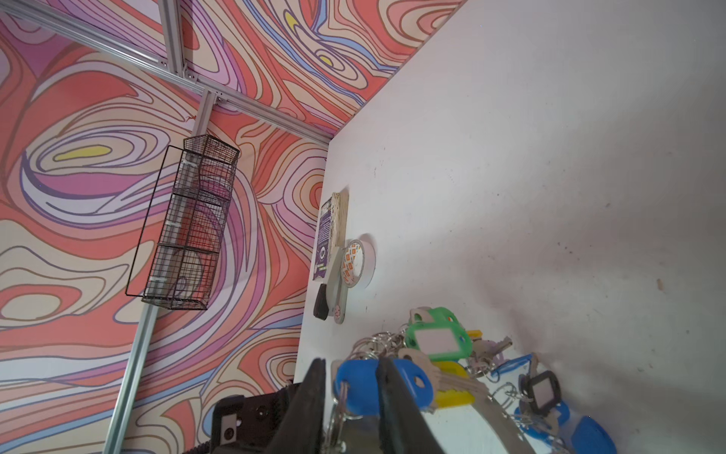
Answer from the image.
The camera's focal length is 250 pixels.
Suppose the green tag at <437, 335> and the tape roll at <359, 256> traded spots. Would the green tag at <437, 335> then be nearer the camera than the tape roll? no
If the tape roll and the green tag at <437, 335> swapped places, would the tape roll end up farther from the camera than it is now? no
